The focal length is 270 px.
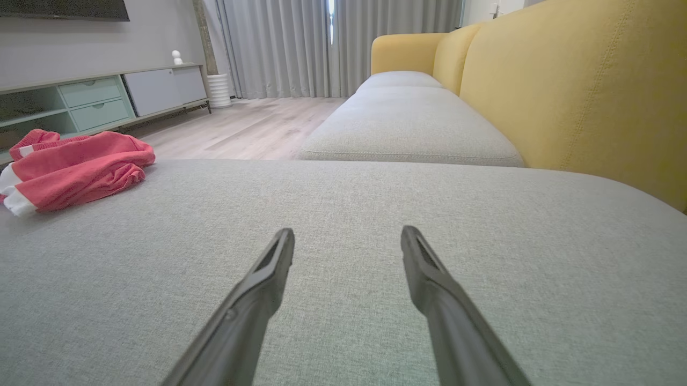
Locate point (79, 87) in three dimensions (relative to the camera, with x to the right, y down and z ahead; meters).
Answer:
(-1.739, -0.837, 1.656)

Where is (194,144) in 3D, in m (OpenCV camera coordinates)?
(-1.099, -0.515, 1.929)

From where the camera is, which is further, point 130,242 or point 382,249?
point 130,242

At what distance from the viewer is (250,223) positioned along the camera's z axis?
11.26 inches

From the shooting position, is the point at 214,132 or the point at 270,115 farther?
the point at 270,115

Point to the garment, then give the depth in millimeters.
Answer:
(69,169), 335 millimeters

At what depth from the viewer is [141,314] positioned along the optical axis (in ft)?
0.660

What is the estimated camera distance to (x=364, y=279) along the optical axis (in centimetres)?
21.7

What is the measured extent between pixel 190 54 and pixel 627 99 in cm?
374.6

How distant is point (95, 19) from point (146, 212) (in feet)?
9.017

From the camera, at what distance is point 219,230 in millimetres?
277

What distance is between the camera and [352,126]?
731mm

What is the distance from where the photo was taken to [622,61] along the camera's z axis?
1.377ft

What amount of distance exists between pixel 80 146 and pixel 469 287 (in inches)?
20.31

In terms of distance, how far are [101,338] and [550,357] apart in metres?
0.310

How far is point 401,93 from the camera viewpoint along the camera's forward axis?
119.5 centimetres

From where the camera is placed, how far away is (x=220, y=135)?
211.1 centimetres

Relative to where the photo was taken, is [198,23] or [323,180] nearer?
[323,180]
